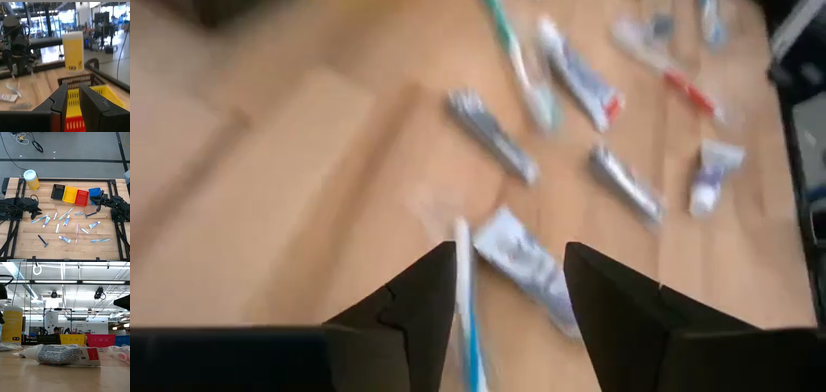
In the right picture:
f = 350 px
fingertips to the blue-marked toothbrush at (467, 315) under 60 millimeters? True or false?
false
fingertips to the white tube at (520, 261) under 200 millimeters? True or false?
true
